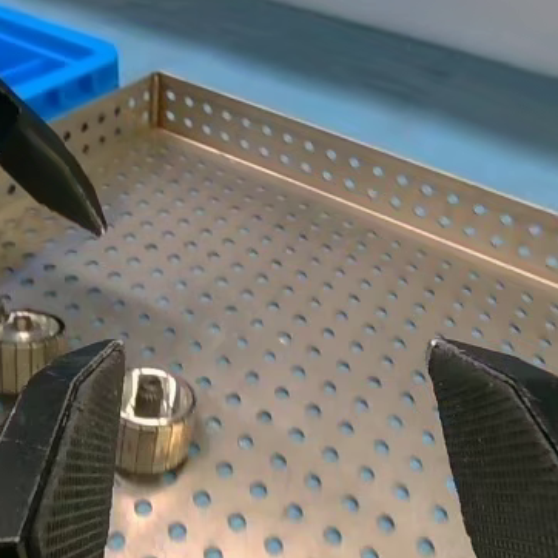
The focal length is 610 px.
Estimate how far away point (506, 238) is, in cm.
32.4
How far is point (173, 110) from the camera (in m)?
0.407
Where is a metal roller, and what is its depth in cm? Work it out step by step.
Pixel: (159, 398)
Edge pixels: (151, 474), (162, 370)
Span in the image = √((162 - 151)² + (474 - 370)²) = 105 px
Physical span ≈ 3.8 cm
Depth = focal length × physical span / span in the image = 610 × 3.8 / 105 = 22.1 cm
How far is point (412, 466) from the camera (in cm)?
23.1
